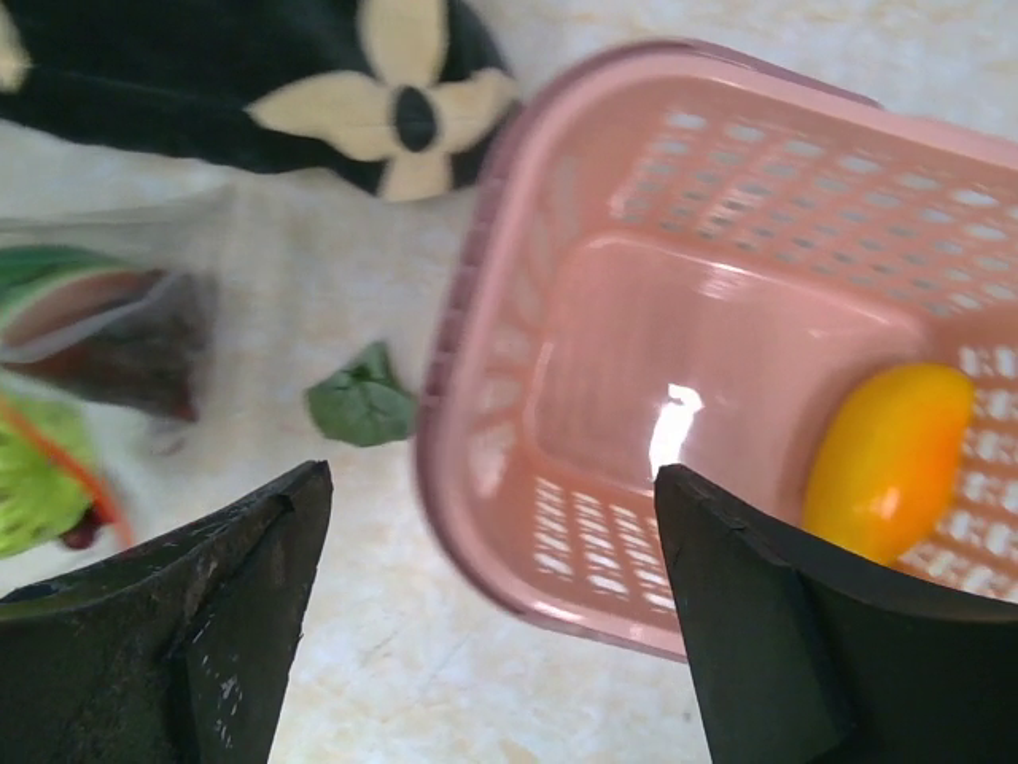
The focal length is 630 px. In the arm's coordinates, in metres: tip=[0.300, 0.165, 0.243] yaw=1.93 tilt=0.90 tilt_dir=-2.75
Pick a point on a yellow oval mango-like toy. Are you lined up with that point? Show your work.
Yellow oval mango-like toy: at (888, 457)
Where the gripper would land, going straight down: (510, 430)
Gap right in the picture: about 0.195 m
Gap up in the picture: about -0.010 m
Picture right, in the arm's axes = (cos(yaw), sin(yaw)) = (cos(1.93), sin(1.93)) = (-0.352, 0.936)
Picture up, in the arm's axes = (-sin(yaw), cos(yaw)) = (-0.936, -0.352)
Move = gap right * picture right + gap up * picture up = 0.195 * (-0.352, 0.936) + (-0.010) * (-0.936, -0.352) = (-0.059, 0.186) m
Goal = tip + move = (0.300, 0.165) + (-0.059, 0.186) = (0.241, 0.351) m
Length of the move = sqrt((-0.059)^2 + 0.186^2) = 0.195 m
Lined up (within 0.02 m)? 0.195 >= 0.02, so no
